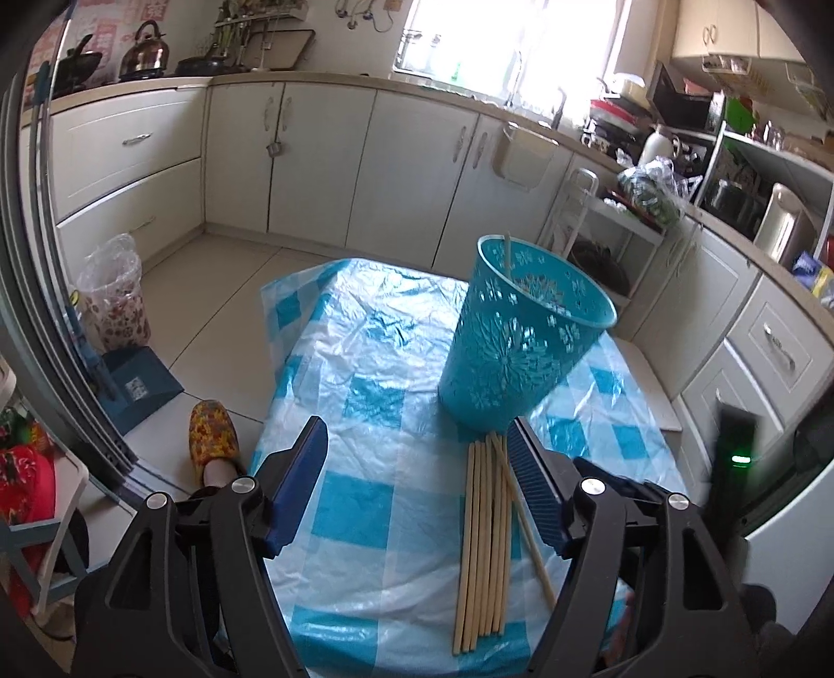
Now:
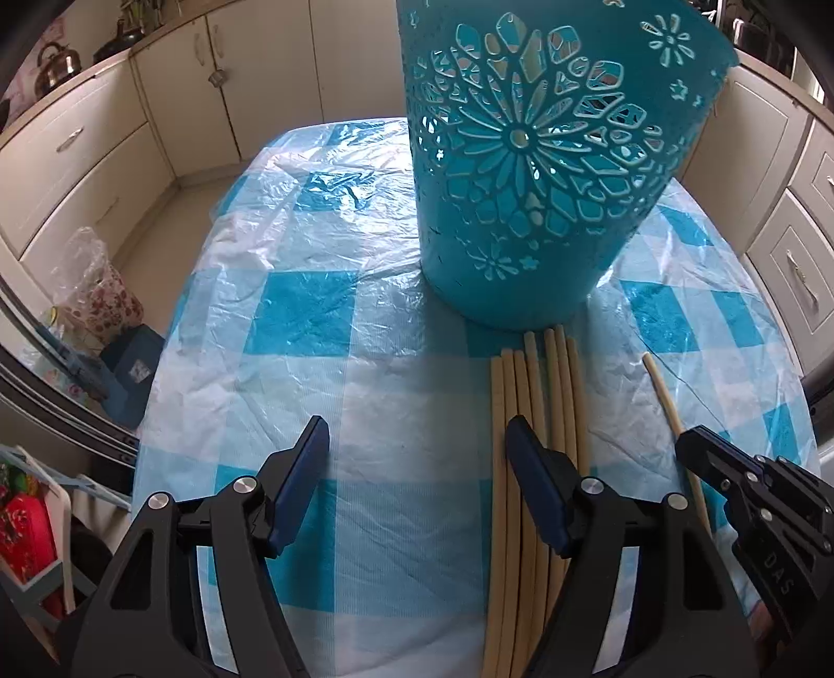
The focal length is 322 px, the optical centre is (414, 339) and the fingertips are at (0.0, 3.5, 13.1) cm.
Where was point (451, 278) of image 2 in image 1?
[456, 402]
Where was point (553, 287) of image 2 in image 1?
[504, 416]
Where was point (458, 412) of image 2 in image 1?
[451, 465]
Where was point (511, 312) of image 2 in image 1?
[482, 423]
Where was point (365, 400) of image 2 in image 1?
[408, 452]
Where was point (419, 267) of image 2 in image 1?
[437, 392]
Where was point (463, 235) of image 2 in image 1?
[470, 386]
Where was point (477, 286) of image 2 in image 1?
[468, 408]
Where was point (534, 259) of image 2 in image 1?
[498, 402]
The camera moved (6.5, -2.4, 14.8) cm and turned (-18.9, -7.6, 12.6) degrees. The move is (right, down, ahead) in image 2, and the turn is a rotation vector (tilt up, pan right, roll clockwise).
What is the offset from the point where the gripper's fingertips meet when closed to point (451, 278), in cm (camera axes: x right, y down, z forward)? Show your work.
In image 1: (456, 402)
Lens distortion: small
With the camera's turn undone = (456, 402) rotated by (18.9, 7.6, -12.6) degrees = (502, 280)
Disparity in x = 502 - 451 = 51 px
Pixels from centre = 502 - 414 = 88 px
Depth = (focal length · move right - pixels from centre · move ahead) / disparity = (322 · 6.5 - 88 · 14.8) / 51 = (2093 - 1302.4) / 51 = 790.6 / 51 = 15.5 cm
Right of the camera = (x - centre x) · depth / focal length = (451 - 414) · 15.5 / 322 = 1.8 cm
Down from the camera = (y - centre y) · depth / focal length = (278 - 339) · 15.5 / 322 = -2.9 cm
Offset = (right, down, depth) - fingertips = (1.8, -2.9, 15.5) - (0.0, 3.5, 13.1) = (1.8, -6.4, 2.4) cm
Is that point where the fingertips would close? no
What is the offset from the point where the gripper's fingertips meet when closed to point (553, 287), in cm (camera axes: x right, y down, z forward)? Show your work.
In image 1: (504, 416)
Lens distortion: small
With the camera's turn undone = (504, 416) rotated by (18.9, 7.6, -12.6) degrees = (554, 283)
Disparity in y = 283 - 287 = -4 px, too small to triangulate
Depth by eye ≈ 12.5 cm
Right of the camera ≈ 5.8 cm
Down from the camera ≈ -2.2 cm
Offset = (right, down, depth) - fingertips = (5.8, -2.2, 12.5) - (0.0, 3.5, 13.1) = (5.8, -5.7, -0.6) cm
Is that point where the fingertips would close? no
